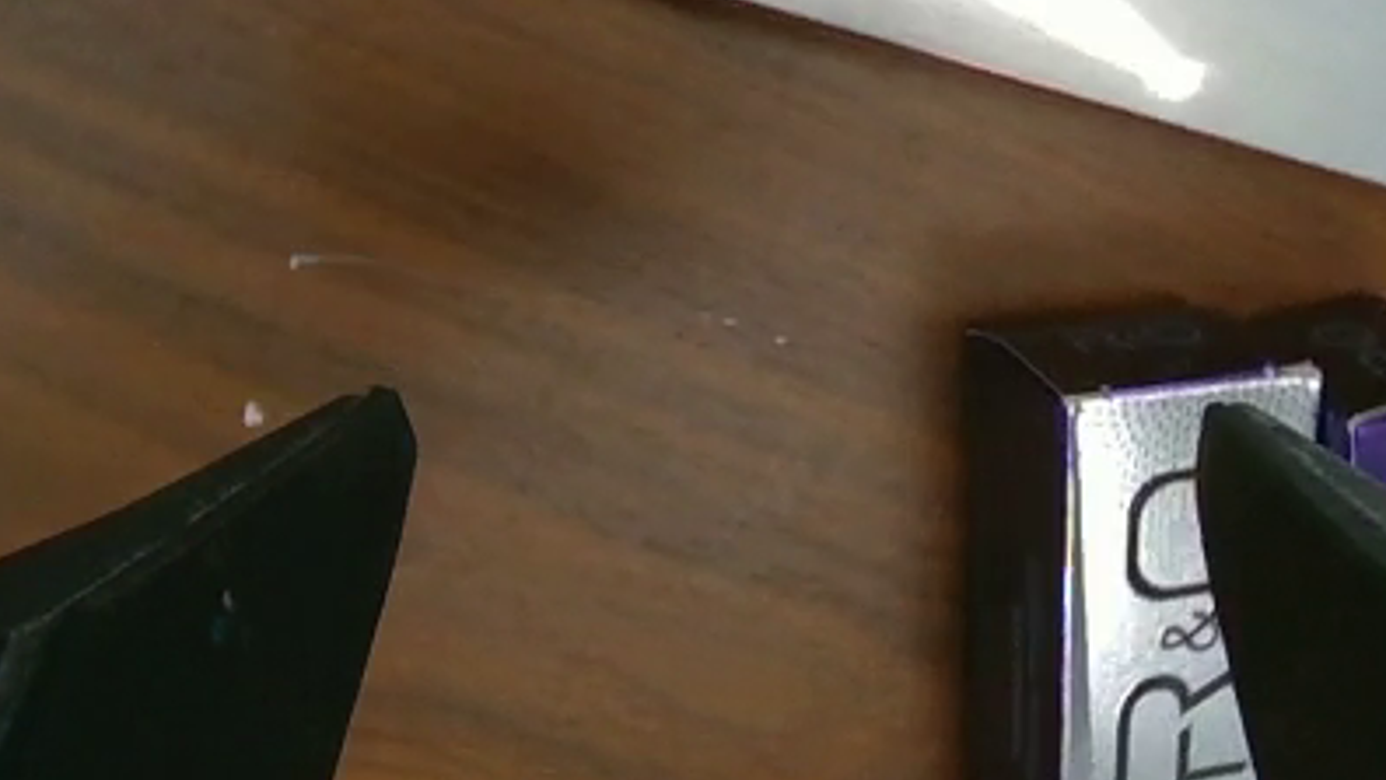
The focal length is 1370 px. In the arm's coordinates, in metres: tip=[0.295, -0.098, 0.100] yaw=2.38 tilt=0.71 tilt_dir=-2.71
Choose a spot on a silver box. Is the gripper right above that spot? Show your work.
Silver box: at (1149, 764)
Spot straight below the gripper: (662, 268)
Offset right in the image ≈ 0.075 m
Offset up in the image ≈ -0.085 m
Image right, in the arm's axes = (cos(yaw), sin(yaw)) = (cos(2.38), sin(2.38)) = (-0.724, 0.690)
Image up, in the arm's axes = (-sin(yaw), cos(yaw)) = (-0.690, -0.724)
Move = offset right · image right + offset up · image up = 0.075 · (-0.724, 0.690) + (-0.085) · (-0.690, -0.724) = (0.004, 0.113) m
Target = tip + move = (0.295, -0.098) + (0.004, 0.113) = (0.299, 0.015) m
Distance to move = √(0.004² + 0.113²) = 0.113 m
Lined up (within 0.02 m)? 0.113 ≥ 0.02, so no
